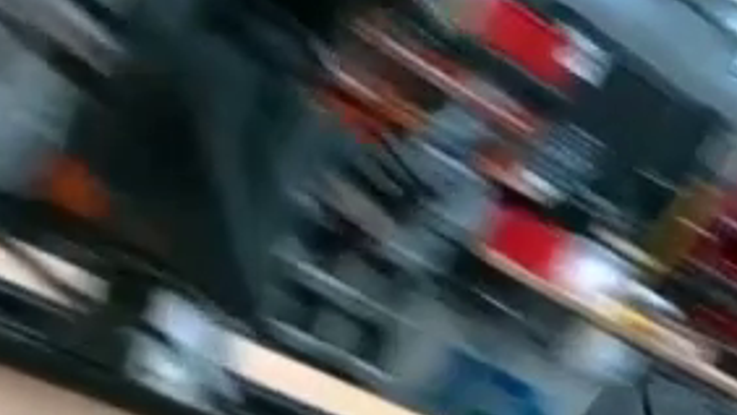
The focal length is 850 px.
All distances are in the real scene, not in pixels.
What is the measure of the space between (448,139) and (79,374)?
1.680 metres

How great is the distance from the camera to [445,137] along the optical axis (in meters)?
2.186

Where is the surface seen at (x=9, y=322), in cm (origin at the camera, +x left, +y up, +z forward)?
(21.8, -7.4, 57.9)

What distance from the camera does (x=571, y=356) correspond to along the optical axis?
3.997 metres

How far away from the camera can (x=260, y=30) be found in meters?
0.302

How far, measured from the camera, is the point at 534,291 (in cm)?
225.9

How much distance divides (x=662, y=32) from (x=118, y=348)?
144.80 inches

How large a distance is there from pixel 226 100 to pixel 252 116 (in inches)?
0.44

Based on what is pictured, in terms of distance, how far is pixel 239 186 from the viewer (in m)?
0.272

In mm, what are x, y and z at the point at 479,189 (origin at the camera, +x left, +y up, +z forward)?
(-296, 47, 2205)

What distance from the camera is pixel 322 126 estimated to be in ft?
1.034

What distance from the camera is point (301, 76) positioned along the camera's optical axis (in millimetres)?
309

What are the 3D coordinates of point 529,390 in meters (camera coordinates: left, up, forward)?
(-0.634, -0.722, 3.236)

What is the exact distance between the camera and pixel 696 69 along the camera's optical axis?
3820 millimetres

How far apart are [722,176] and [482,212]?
6.994 ft

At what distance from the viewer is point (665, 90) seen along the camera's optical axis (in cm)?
382.5

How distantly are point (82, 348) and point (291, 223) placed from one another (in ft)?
1.144
